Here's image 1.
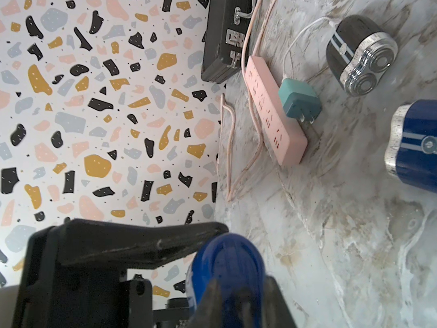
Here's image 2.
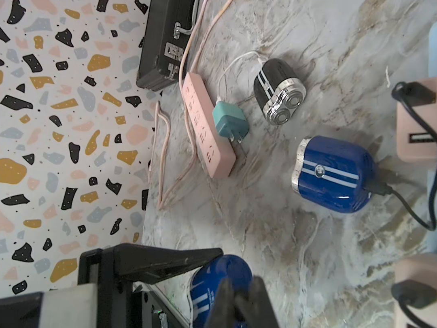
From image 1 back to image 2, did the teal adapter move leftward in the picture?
yes
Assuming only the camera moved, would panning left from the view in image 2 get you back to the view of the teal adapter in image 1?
yes
